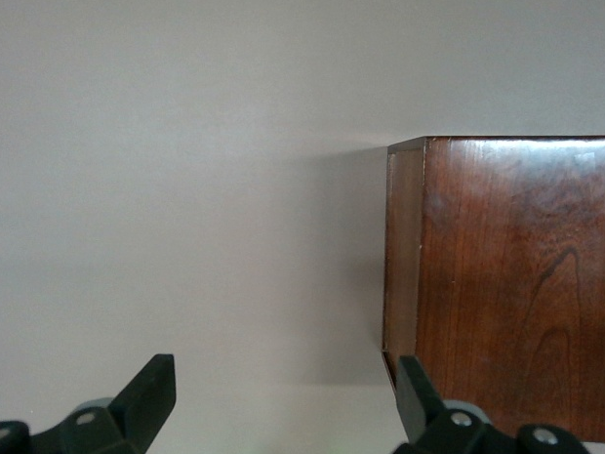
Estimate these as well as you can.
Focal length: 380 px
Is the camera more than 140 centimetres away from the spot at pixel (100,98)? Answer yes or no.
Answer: no
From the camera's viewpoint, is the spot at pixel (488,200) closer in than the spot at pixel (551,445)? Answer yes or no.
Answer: no
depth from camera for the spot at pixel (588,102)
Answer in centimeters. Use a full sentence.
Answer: The spot at pixel (588,102) lies at roughly 56.2 centimetres from the camera.
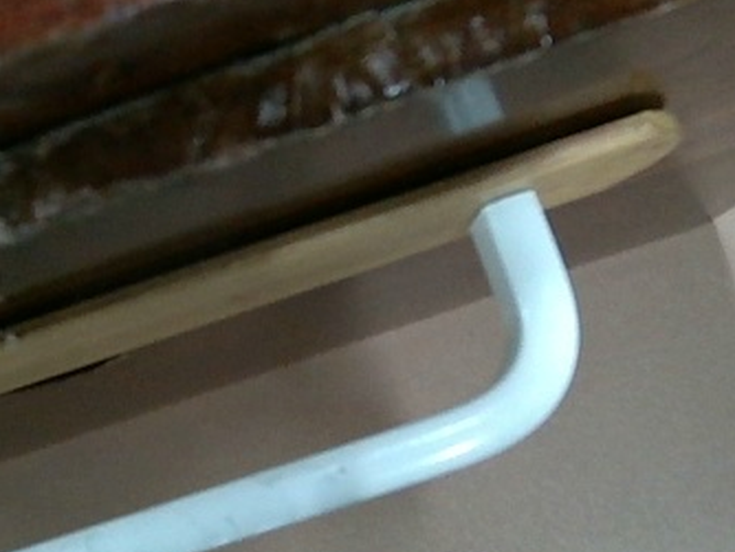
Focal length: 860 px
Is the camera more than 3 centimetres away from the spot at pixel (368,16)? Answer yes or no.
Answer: yes
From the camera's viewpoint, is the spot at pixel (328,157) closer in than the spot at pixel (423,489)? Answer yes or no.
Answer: yes
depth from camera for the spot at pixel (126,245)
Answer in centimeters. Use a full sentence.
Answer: The spot at pixel (126,245) lies at roughly 9.2 centimetres from the camera.
